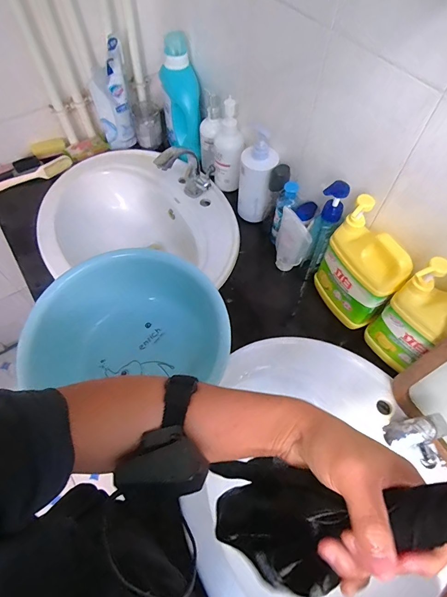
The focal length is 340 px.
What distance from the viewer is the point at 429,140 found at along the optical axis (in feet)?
1.545

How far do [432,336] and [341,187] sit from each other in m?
0.279

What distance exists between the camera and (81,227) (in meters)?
0.869

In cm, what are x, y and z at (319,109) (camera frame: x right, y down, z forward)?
(17.0, -33.7, 61.0)

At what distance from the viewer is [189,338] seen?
25.84 inches

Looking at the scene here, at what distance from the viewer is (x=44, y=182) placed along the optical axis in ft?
2.958

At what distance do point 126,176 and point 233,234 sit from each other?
0.346m

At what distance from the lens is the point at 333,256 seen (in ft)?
2.104

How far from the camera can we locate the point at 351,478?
0.221 meters

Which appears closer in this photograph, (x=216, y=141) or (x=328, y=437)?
(x=328, y=437)

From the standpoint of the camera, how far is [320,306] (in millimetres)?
744

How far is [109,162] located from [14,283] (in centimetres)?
66.5

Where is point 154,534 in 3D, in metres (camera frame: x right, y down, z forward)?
(-0.111, 0.377, 0.548)

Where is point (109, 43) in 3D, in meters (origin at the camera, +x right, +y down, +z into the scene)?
(-0.265, -0.595, 0.800)

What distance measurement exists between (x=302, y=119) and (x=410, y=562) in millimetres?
669

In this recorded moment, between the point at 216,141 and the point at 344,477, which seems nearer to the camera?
the point at 344,477

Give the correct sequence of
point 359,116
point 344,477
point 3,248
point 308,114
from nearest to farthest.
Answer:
point 344,477 → point 359,116 → point 308,114 → point 3,248

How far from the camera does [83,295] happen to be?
637mm

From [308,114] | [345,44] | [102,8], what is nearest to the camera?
[345,44]

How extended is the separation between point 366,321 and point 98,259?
0.520 m

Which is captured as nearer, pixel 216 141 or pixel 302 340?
pixel 302 340

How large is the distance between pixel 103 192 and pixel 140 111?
0.255 meters

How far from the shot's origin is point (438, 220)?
53.9 cm
